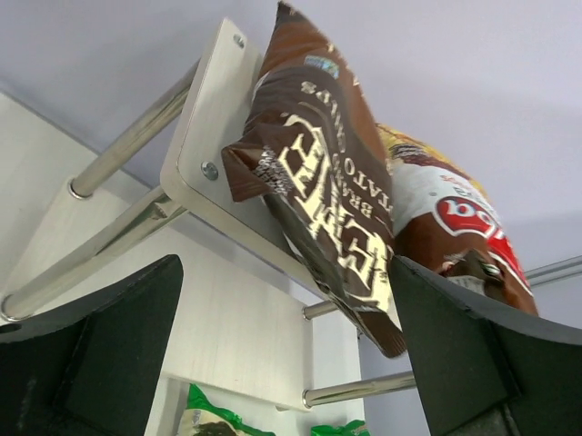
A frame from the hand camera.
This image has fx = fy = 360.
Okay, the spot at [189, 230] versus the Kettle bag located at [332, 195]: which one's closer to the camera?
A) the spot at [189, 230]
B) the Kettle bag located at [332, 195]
B)
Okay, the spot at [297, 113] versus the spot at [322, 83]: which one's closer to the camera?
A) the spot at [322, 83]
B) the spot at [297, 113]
B)
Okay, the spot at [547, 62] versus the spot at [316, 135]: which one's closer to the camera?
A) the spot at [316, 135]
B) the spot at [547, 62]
A)
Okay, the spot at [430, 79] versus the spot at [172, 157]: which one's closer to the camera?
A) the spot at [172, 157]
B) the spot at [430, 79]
A)
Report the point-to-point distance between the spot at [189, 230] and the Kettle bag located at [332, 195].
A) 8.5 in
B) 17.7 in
B)
